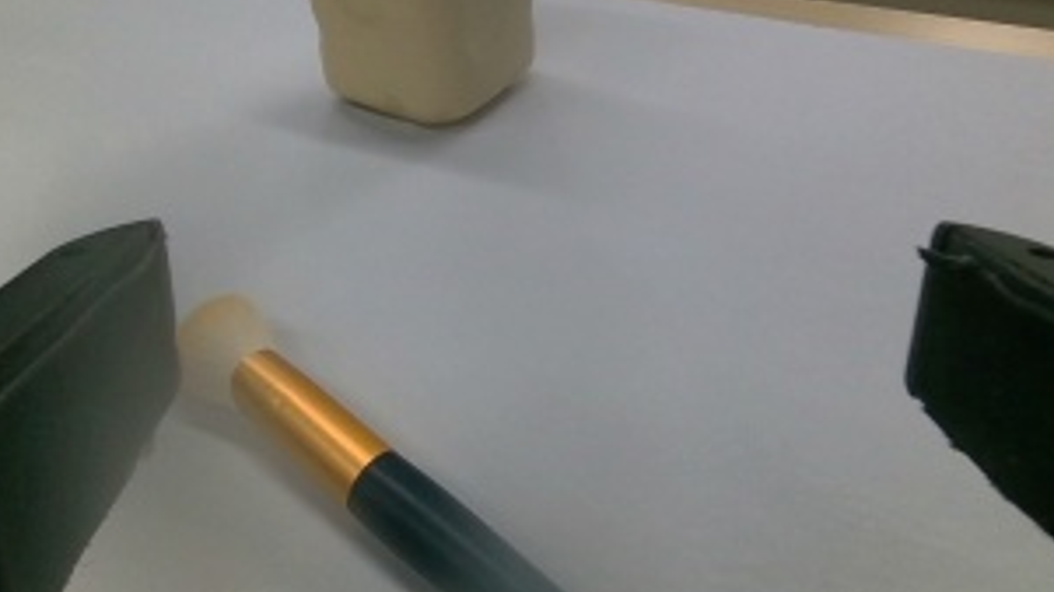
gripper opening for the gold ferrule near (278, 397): 14 millimeters.
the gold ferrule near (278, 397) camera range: 187 millimeters.
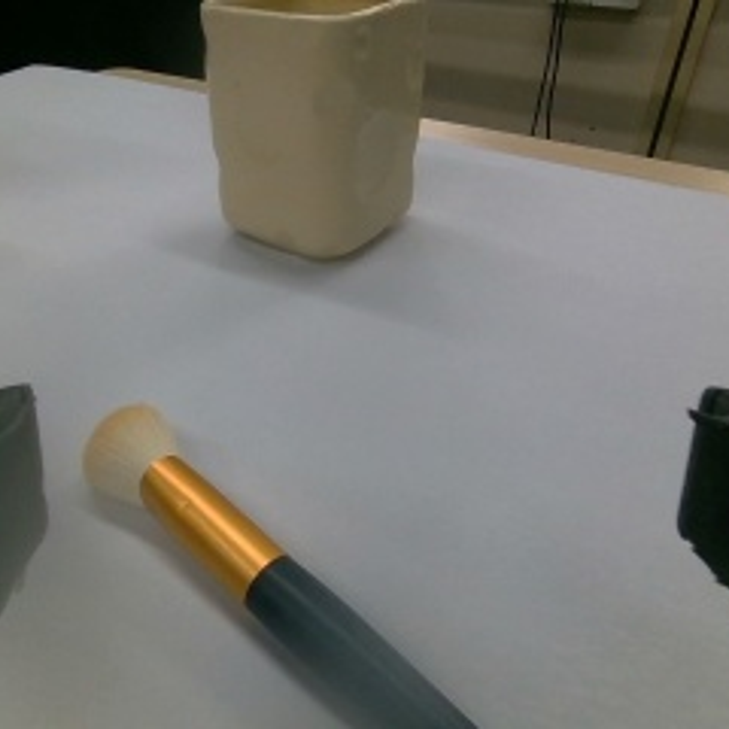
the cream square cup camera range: 256 millimeters.
